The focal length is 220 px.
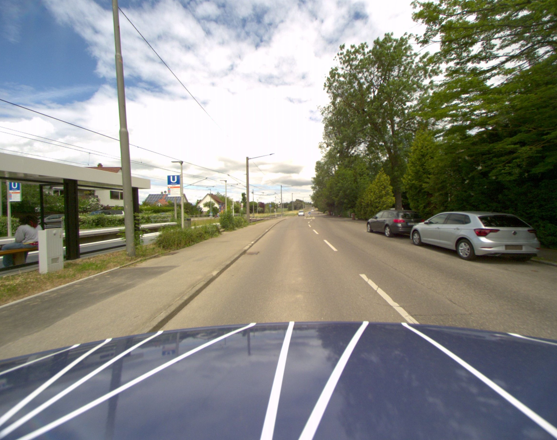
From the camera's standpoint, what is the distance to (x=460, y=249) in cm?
635

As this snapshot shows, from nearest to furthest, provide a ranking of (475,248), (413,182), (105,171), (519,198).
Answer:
(475,248) → (519,198) → (413,182) → (105,171)

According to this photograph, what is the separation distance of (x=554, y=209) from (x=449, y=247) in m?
4.05

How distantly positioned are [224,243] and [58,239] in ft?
21.3

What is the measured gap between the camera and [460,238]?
247 inches

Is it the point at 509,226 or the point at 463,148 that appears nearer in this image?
the point at 509,226

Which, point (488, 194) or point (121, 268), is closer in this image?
point (121, 268)

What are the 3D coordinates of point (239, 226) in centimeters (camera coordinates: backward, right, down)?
(-2046, -350, 57)

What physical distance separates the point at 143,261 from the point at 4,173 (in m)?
3.83

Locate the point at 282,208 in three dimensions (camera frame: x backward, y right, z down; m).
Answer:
(-63.92, 1.39, -3.40)

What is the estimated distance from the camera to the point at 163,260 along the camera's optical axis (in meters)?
8.03

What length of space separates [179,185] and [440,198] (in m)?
14.9

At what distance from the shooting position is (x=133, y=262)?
7317 mm

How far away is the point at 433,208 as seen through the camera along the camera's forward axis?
1384 cm

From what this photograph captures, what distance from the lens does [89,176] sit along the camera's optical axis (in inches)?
284

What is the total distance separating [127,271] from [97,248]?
158 inches

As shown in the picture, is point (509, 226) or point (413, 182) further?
point (413, 182)

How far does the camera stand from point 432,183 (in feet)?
41.4

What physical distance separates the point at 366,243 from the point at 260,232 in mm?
8624

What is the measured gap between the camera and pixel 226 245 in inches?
423

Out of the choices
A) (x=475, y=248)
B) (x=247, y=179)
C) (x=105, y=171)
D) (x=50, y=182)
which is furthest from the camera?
(x=105, y=171)

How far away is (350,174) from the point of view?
42.1m

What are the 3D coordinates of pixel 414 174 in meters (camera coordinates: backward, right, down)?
(-14.66, 9.60, -3.19)
